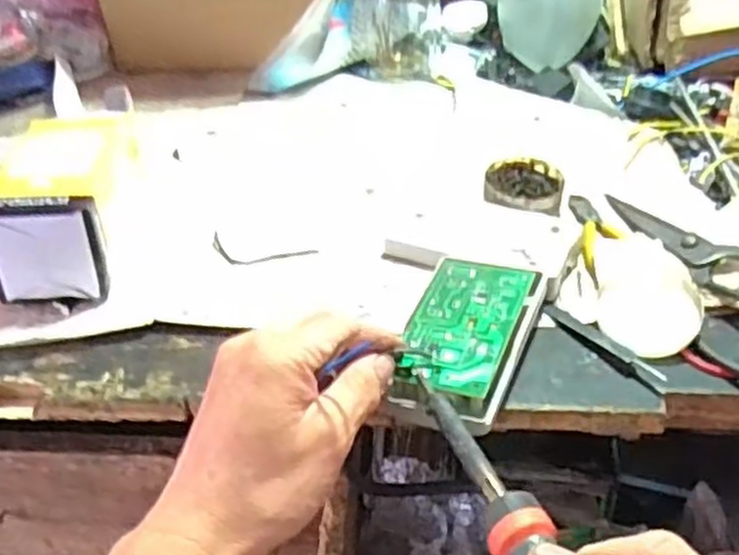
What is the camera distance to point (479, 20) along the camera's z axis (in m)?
0.742

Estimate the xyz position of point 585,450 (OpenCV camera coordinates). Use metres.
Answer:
(0.150, 0.121, 0.528)

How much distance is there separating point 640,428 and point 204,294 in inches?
10.24

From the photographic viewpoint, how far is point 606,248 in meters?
0.472

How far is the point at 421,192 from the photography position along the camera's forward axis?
541 millimetres

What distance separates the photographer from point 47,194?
0.436 m

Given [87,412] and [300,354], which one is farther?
[87,412]

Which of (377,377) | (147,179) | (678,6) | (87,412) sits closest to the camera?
(377,377)

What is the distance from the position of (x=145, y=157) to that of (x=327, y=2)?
207 mm

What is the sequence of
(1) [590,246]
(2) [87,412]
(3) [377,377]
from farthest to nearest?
(1) [590,246] > (2) [87,412] > (3) [377,377]

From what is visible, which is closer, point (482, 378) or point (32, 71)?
point (482, 378)

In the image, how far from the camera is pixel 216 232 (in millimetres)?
510

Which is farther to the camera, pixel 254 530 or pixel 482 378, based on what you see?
pixel 482 378

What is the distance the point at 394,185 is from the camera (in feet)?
1.825

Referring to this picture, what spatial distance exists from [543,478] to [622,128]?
0.267 metres

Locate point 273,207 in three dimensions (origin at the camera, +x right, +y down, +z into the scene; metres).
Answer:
(-0.068, -0.049, 0.538)

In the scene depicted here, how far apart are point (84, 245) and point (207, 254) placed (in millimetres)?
80

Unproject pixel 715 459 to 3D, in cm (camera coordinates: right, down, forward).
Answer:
(22.2, 11.7, 48.6)

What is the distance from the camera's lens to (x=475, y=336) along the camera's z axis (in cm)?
39.2

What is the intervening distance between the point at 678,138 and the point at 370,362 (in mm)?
335

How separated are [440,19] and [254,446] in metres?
0.543

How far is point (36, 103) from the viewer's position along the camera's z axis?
2.220ft

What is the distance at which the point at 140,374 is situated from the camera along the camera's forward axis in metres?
0.416
